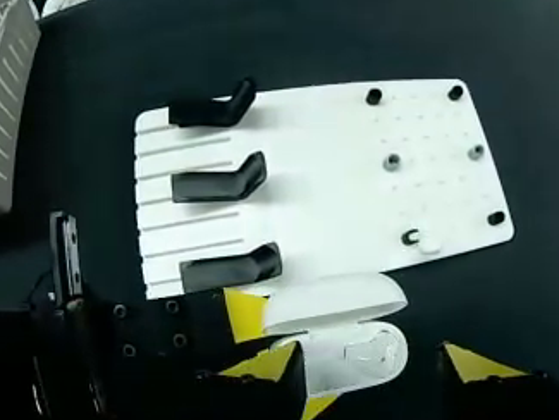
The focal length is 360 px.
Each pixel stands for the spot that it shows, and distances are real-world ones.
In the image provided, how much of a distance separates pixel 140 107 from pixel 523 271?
0.37 m

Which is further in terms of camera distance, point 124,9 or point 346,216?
point 124,9

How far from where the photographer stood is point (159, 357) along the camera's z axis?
11.7 centimetres

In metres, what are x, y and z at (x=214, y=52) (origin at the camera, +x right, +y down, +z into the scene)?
(-0.067, -0.143, 0.311)

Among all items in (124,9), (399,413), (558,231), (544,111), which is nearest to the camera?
(399,413)

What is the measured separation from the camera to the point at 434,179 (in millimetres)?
271

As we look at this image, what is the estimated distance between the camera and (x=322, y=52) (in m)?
0.31

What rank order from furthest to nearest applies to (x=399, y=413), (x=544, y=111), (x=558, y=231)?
(x=544, y=111), (x=558, y=231), (x=399, y=413)

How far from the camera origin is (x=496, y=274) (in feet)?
0.85

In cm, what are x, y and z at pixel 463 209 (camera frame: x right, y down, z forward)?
(14.7, -0.1, 26.6)

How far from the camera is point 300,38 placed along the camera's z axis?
1.034 ft

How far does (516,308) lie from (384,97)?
218mm

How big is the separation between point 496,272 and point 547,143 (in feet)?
0.52

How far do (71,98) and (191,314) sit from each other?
0.29 m

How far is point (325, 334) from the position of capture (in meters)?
0.12

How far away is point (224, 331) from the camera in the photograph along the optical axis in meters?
0.12

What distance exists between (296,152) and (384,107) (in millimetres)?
85

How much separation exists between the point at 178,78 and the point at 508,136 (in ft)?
1.03

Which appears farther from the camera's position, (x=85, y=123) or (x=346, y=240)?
(x=85, y=123)

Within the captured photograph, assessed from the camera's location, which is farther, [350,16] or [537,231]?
[350,16]

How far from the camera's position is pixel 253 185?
0.788ft

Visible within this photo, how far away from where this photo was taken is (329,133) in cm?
28.0

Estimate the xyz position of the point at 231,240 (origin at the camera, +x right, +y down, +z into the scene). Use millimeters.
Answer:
(-35, 21, 260)
